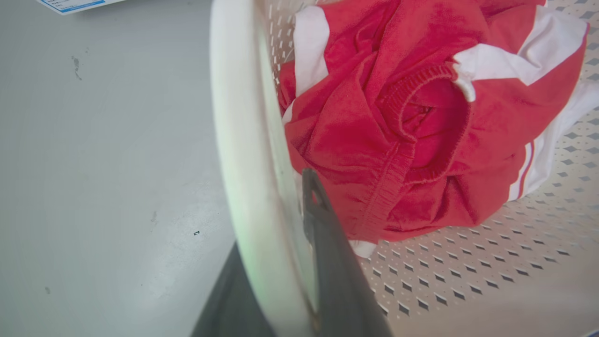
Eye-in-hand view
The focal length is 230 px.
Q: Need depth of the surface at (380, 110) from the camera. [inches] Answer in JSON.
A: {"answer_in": 7.4}
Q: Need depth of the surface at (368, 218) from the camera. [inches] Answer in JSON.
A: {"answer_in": 6.9}
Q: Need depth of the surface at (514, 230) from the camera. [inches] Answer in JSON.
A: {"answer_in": 7.9}
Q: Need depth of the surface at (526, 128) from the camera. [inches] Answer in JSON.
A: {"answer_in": 7.1}
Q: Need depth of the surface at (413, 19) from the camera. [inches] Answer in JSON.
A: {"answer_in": 7.0}
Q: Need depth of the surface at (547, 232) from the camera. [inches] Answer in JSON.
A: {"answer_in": 7.4}
